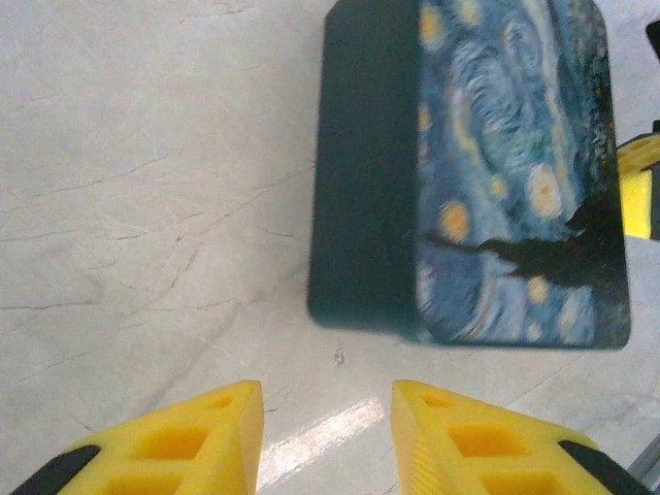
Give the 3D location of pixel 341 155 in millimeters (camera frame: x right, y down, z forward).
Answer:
(8, -40, 174)

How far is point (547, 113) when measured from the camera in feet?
0.549

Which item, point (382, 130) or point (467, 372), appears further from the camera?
point (467, 372)

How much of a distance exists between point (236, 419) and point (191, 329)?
3.78 inches

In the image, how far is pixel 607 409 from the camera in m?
0.289

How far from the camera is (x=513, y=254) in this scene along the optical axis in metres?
0.144

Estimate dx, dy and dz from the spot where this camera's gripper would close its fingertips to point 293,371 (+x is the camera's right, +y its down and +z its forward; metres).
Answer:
(-0.014, 0.019, 0.085)

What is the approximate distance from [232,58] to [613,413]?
34.4 centimetres

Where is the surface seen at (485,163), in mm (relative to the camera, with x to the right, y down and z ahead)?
(57, -30, 144)

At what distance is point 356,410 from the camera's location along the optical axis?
0.190 metres

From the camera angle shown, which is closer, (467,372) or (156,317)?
(156,317)

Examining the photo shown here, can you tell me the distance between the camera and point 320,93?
0.671ft

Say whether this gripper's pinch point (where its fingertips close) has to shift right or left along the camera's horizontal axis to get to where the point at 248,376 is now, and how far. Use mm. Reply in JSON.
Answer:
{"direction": "left", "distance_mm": 32}

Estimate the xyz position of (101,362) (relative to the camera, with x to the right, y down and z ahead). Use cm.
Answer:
(-7.9, 4.1, 14.3)

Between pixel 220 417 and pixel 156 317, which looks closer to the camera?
pixel 220 417

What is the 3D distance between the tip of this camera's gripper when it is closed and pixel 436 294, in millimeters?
51

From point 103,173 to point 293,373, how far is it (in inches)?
4.40

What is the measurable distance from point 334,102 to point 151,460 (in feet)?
0.537

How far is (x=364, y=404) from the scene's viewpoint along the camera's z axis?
0.633ft

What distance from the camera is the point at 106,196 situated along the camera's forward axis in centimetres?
15.2

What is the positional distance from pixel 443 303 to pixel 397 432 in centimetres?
4.8

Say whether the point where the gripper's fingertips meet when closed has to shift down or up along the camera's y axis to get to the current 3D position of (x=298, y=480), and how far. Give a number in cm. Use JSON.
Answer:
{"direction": "down", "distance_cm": 6.4}

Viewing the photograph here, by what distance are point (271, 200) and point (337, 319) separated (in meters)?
0.062

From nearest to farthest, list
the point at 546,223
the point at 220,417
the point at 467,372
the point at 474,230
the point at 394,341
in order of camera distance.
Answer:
the point at 220,417
the point at 474,230
the point at 546,223
the point at 394,341
the point at 467,372

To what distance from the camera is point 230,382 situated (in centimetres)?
16.4

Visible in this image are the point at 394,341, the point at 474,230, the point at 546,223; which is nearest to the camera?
the point at 474,230

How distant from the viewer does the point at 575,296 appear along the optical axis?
0.160m
